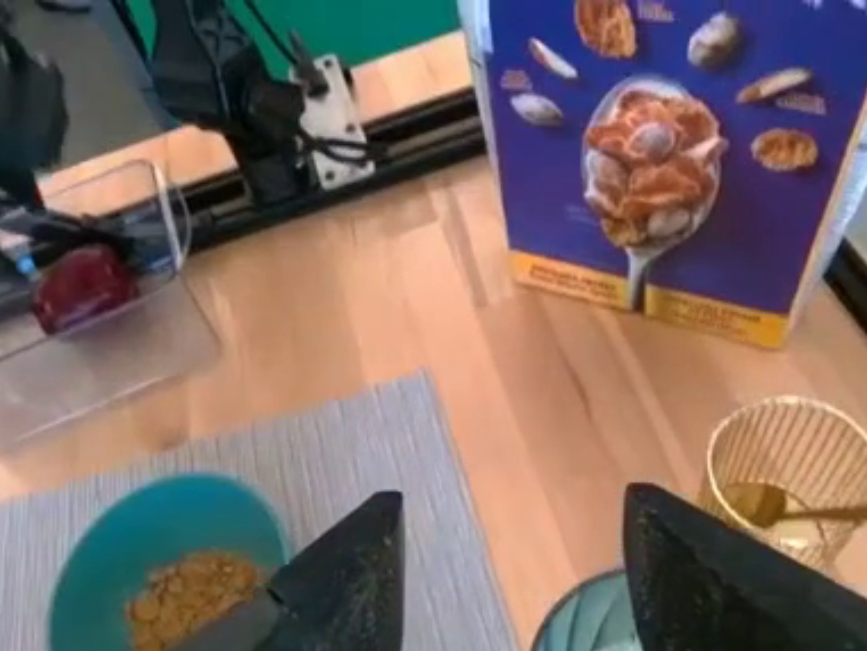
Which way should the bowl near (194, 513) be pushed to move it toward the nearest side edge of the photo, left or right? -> Left
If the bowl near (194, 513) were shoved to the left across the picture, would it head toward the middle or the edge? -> The edge
